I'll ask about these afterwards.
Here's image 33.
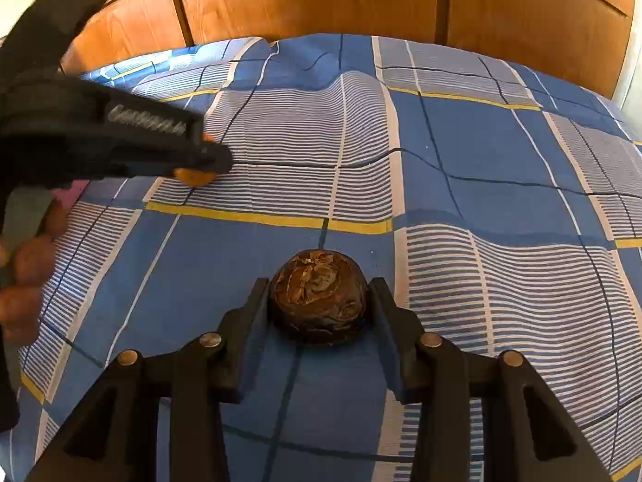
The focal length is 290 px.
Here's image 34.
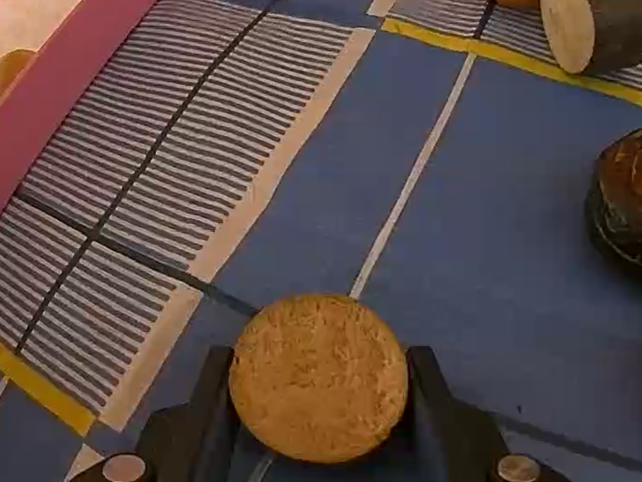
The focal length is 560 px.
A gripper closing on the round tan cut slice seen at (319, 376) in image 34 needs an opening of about 35 mm.
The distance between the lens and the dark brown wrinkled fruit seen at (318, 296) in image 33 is 103 mm.
